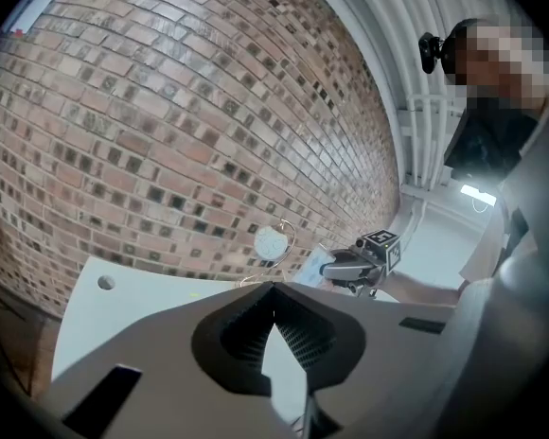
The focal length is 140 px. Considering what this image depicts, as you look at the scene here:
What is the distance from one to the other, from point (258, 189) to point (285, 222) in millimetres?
252

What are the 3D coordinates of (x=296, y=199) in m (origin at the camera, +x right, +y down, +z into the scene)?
(0.114, -0.104, 0.722)

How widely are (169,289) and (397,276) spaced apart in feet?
2.293

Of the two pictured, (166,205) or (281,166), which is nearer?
(166,205)

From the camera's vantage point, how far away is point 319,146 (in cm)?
65.2

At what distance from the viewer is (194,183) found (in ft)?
1.430

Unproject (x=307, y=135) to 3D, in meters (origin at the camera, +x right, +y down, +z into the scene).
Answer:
(0.153, -0.386, 0.586)

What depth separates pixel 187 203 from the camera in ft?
1.487

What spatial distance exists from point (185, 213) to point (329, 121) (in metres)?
0.797

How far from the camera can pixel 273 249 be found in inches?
21.72

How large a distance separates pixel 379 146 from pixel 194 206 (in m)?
1.476

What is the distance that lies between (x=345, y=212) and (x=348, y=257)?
910 mm

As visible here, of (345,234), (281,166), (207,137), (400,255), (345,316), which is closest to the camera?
(345,316)

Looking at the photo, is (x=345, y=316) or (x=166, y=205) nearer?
(x=345, y=316)

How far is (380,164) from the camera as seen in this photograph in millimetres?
1163

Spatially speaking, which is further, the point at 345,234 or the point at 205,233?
the point at 345,234

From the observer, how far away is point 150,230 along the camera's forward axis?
41.2 centimetres

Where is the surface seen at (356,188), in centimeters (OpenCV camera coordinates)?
(65.8, -23.9, 103.8)

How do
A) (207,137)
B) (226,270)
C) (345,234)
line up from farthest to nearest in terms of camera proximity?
(345,234) → (226,270) → (207,137)

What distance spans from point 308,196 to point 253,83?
0.580 meters

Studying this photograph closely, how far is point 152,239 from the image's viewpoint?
1.413ft

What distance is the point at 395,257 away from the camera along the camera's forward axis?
24.8cm

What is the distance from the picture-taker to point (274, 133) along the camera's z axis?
506mm
